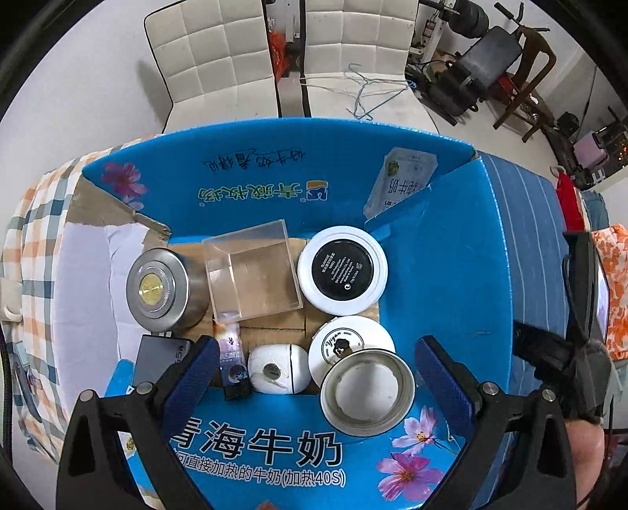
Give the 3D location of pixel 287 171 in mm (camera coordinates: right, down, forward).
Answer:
(-20, -67, 158)

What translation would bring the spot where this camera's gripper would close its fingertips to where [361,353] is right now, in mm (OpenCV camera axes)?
(28, 19, 10)

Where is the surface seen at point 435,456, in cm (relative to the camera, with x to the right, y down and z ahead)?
(8.6, 13.6, 11.7)

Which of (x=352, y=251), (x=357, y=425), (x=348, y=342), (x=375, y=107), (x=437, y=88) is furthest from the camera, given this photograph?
(x=437, y=88)

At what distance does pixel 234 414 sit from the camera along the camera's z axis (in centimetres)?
16.4

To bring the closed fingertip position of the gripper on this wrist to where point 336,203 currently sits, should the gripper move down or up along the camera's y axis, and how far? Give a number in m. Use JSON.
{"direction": "up", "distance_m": 0.085}

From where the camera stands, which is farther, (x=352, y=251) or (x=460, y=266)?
(x=352, y=251)

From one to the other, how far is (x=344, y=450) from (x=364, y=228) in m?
0.185

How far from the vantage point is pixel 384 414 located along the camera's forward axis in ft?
0.433

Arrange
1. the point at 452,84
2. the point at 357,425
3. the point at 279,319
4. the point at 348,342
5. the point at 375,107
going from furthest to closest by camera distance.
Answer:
the point at 452,84 > the point at 375,107 > the point at 279,319 > the point at 348,342 > the point at 357,425

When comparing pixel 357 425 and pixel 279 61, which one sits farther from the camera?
pixel 279 61

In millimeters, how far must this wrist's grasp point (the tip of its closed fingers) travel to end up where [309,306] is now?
82

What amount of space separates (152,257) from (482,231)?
241 millimetres

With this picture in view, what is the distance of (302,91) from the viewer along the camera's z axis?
63.4 cm

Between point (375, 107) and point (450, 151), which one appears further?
point (375, 107)

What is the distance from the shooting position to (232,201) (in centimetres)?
18.0

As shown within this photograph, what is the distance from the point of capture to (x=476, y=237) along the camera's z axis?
13.3 centimetres

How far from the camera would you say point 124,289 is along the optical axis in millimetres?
178

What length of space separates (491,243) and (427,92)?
5.112ft

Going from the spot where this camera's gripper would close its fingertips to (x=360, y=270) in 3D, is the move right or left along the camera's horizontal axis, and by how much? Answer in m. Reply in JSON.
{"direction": "right", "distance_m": 0.034}

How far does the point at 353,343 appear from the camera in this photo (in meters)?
0.167

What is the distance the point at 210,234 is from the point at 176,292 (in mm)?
76

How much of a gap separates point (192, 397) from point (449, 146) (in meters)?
0.200

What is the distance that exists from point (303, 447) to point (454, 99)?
64.32 inches

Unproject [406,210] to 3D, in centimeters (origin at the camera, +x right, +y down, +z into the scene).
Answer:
(7.3, -4.6, 18.3)

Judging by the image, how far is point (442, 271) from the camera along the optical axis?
0.158m

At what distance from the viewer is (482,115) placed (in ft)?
3.915
